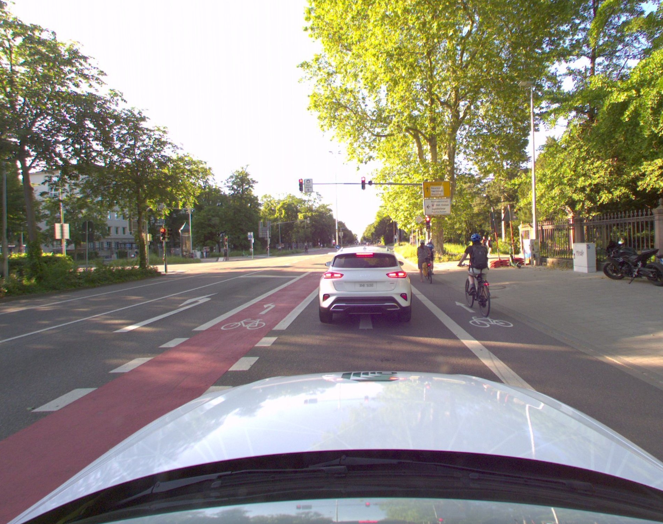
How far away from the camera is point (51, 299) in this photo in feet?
42.0

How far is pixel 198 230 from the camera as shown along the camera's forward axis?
61501mm

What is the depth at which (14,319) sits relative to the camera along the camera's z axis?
8.82 meters

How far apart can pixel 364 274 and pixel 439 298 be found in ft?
13.3

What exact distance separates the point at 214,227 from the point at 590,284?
206 ft

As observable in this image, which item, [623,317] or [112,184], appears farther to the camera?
[112,184]

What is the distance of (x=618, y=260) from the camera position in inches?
349

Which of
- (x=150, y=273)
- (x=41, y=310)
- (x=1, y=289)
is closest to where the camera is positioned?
(x=41, y=310)

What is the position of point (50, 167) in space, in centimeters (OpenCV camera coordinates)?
(-1034, -351, 1360)

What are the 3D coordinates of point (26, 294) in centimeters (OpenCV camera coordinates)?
(-1146, 119, 1428)

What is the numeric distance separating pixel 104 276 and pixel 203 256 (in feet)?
130

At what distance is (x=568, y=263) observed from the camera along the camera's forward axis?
1309cm

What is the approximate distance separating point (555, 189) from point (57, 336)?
18.1 metres

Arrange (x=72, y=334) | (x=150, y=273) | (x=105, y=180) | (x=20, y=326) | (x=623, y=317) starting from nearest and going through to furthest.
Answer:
(x=623, y=317)
(x=72, y=334)
(x=20, y=326)
(x=105, y=180)
(x=150, y=273)

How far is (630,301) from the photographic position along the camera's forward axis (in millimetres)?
6786

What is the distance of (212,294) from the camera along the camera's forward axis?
11281 millimetres

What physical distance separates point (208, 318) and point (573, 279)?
10436 mm

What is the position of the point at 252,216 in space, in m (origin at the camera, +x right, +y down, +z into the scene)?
(-14.78, -8.84, 66.94)

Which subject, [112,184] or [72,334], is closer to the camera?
[72,334]

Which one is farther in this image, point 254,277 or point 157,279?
point 157,279

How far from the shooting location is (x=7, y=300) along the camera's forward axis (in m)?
13.5

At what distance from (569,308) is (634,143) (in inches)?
241

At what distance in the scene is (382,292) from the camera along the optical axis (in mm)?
6158
